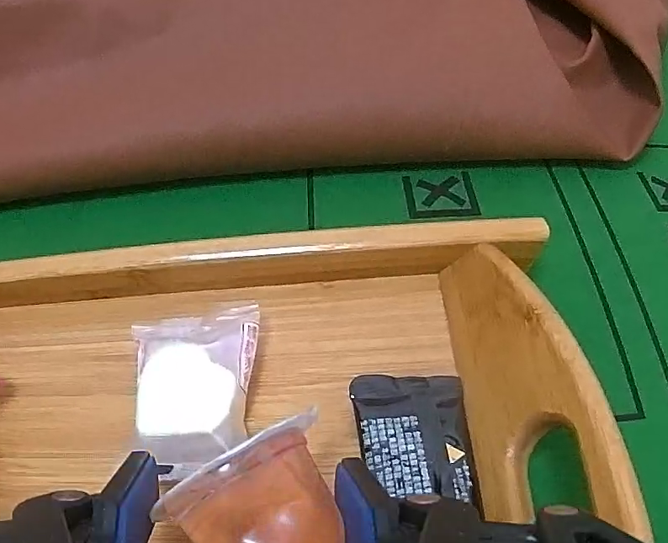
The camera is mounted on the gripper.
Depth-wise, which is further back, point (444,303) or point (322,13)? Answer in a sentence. Between point (444,303) and point (322,13), the greater distance from the camera belongs to point (322,13).
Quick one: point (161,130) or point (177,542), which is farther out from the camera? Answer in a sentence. Checking point (177,542) against point (161,130), the farther from the camera turns out to be point (161,130).
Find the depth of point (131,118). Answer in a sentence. Relative to the camera, point (131,118) sits at a depth of 28.4 centimetres.
